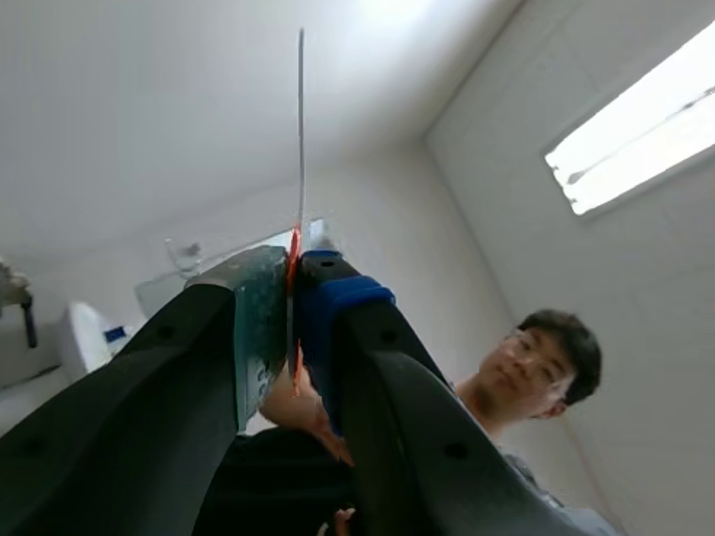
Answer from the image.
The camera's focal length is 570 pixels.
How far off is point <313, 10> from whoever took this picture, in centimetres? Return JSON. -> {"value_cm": 142.3}
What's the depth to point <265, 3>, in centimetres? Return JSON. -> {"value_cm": 132.3}
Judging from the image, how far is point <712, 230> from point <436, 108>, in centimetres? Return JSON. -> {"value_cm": 121.5}
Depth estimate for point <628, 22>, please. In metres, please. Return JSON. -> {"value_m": 1.544}
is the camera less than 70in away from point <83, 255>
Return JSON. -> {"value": false}
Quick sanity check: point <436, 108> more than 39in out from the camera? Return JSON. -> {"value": true}
